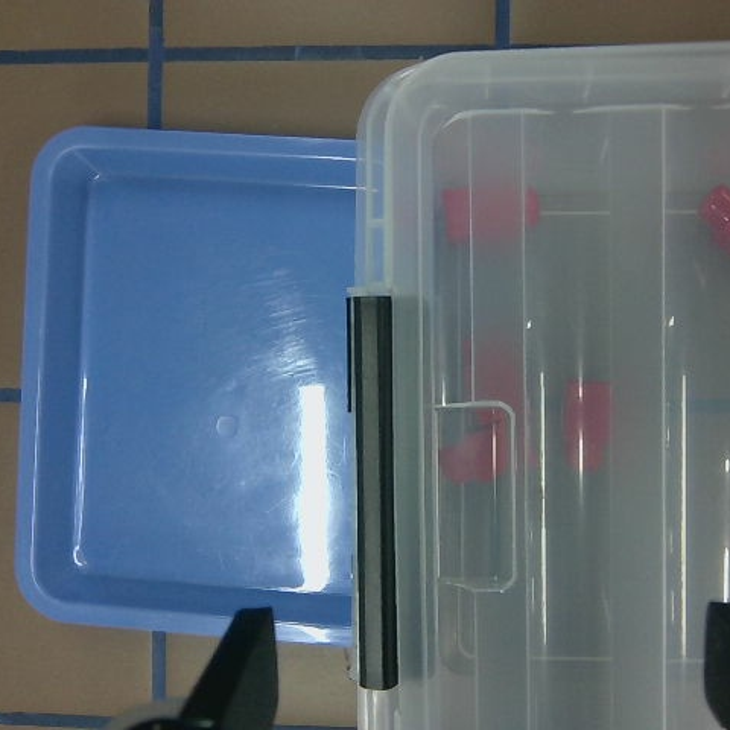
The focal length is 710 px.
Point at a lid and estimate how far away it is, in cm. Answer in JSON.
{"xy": [186, 463], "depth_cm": 49.4}
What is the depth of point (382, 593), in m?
0.307
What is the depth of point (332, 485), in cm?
48.9
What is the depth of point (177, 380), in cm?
49.2
